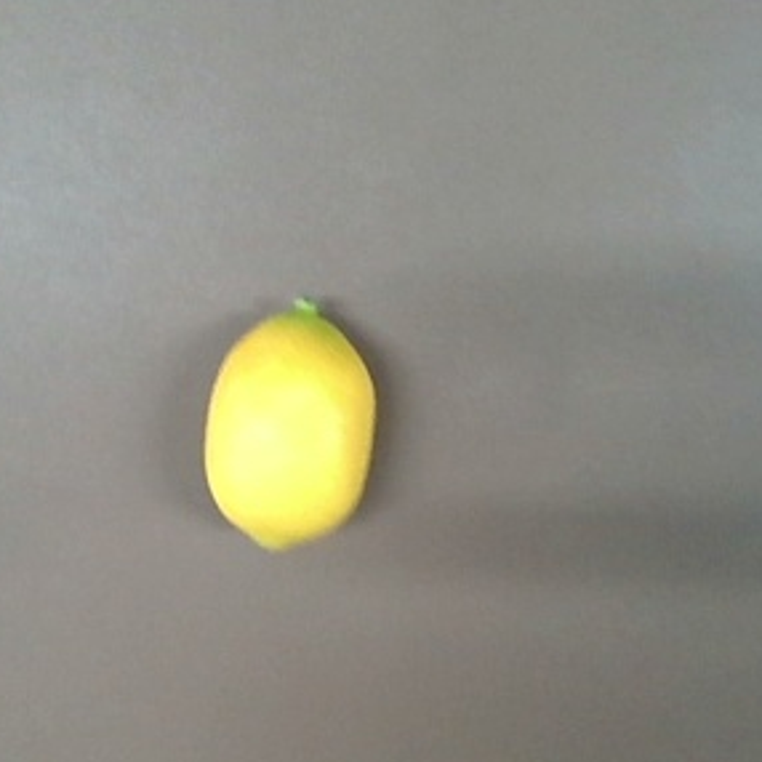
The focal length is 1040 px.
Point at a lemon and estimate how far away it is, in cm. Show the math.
Position in the image: (289, 448)
Opposite edges: (290, 310), (290, 544)
Size in the image = 544 - 310 = 234 px
True size ≈ 8.7 cm
Distance from the camera = focal length × true size / size in the image = 1040 × 8.7 / 234 = 38.7 cm
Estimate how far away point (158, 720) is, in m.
0.460
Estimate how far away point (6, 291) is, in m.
0.420
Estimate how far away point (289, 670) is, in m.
0.450
